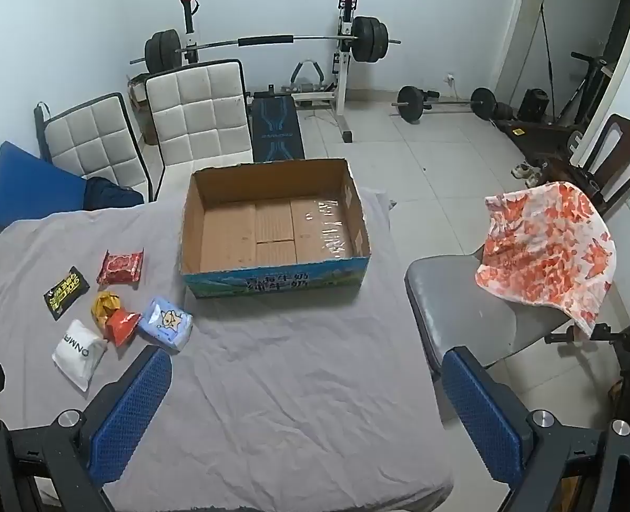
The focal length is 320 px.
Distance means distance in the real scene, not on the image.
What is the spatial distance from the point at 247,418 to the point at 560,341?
1530mm

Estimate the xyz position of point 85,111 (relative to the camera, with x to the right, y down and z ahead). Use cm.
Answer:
(-84.4, -53.4, 89.2)

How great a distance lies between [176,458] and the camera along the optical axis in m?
0.413

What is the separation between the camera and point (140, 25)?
1.434 metres

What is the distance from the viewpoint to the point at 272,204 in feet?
2.344

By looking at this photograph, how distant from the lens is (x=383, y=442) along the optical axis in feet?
1.473

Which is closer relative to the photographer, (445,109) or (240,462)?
(240,462)

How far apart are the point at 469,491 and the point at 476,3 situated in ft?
9.536

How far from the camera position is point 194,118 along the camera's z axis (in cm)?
113.1

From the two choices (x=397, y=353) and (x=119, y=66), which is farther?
(x=119, y=66)

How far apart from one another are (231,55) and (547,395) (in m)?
2.636

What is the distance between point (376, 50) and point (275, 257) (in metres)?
1.604

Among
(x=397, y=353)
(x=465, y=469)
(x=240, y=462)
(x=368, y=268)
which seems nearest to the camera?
(x=240, y=462)

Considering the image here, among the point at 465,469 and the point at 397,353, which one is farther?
the point at 465,469

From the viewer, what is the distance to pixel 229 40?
5.600 ft

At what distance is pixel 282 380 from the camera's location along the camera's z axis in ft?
1.658

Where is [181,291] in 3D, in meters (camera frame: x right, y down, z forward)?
(-0.258, 0.069, 0.588)

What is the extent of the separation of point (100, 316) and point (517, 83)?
10.666 feet

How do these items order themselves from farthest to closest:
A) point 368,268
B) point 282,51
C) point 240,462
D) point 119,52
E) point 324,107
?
point 324,107, point 282,51, point 119,52, point 368,268, point 240,462

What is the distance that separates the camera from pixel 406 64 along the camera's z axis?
2089 millimetres

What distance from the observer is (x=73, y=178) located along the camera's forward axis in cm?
95.2

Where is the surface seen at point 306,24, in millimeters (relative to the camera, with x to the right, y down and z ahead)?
(-48, -1503, 1723)

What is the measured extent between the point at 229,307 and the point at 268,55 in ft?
6.405
